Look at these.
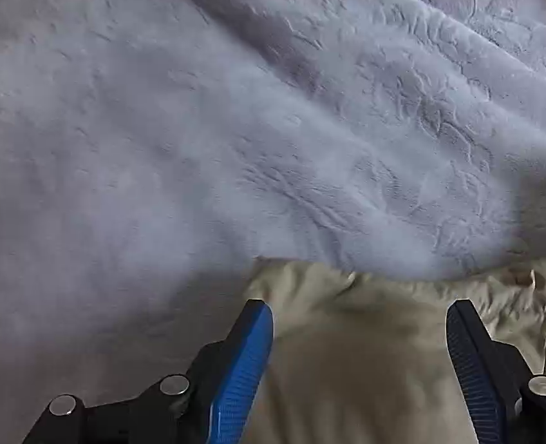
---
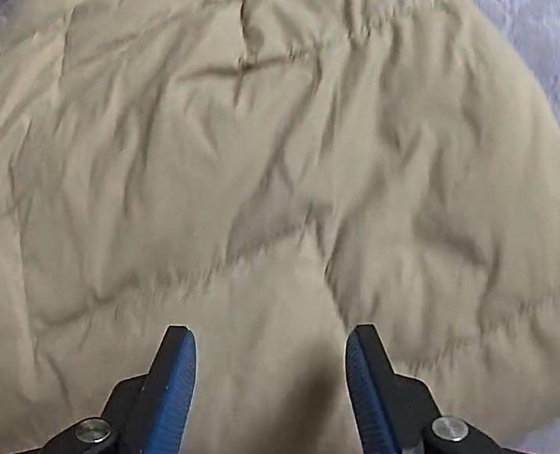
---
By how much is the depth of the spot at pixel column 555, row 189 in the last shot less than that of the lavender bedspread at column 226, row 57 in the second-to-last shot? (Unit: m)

0.109 metres

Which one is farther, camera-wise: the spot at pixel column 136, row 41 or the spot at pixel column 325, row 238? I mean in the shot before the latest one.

The spot at pixel column 136, row 41

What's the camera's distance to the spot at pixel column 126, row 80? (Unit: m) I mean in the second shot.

Roughly 0.206 metres

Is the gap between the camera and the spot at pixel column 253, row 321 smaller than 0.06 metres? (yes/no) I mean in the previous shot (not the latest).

No

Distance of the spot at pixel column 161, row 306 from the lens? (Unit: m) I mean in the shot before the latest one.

Roughly 0.181 metres

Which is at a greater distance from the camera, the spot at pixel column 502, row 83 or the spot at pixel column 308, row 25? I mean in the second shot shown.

The spot at pixel column 308, row 25

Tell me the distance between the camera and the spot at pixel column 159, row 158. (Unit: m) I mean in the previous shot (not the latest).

Roughly 0.214 metres

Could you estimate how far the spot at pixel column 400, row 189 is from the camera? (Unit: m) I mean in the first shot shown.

Roughly 0.192 metres

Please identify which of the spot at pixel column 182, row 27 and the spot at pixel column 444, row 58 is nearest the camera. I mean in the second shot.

The spot at pixel column 444, row 58

